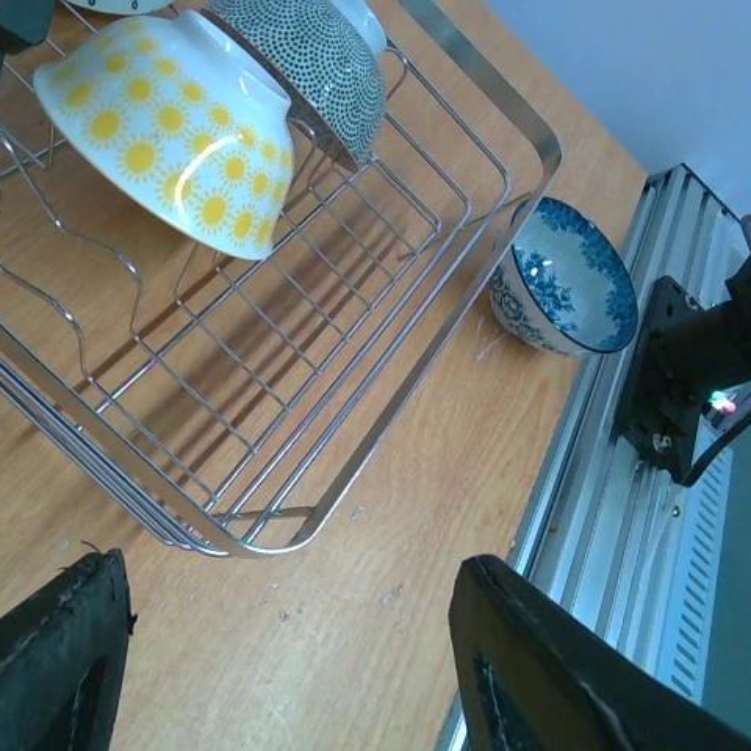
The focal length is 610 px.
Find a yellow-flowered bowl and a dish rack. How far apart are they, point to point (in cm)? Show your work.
Yellow-flowered bowl: at (160, 100), depth: about 21.6 cm
Dish rack: at (202, 379), depth: about 31.5 cm
Gap in the image plane: about 10.0 cm
Depth gap = 31.5 - 21.6 = 9.9 cm
Straight-line distance = sqrt(gap in the image plane^2 + depth gap^2) = sqrt(10.0^2 + 9.9^2) = 14.1 cm
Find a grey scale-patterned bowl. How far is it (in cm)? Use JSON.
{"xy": [302, 39], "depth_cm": 27.9}
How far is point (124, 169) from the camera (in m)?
0.215
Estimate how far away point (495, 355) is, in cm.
42.5
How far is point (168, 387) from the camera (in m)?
0.304
